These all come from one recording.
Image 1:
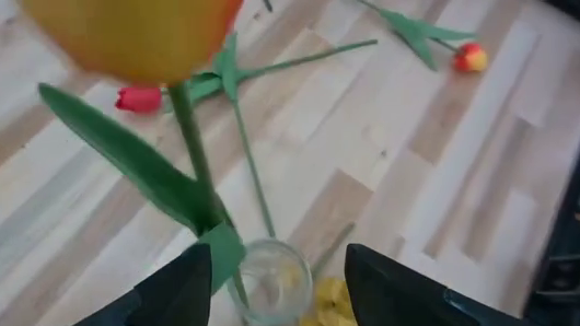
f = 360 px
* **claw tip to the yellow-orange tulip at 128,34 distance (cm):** 7.5
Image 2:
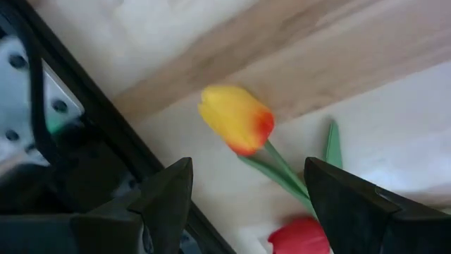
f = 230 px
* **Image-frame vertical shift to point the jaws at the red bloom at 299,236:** down
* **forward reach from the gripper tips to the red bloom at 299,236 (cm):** 4.6
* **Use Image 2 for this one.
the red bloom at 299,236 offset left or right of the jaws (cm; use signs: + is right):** 4.7
